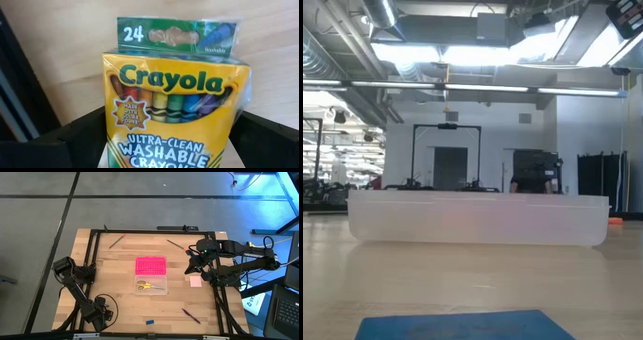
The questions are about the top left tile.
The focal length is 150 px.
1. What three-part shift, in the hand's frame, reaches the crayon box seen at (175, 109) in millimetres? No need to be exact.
2 to the right, then 20 up, then 32 back
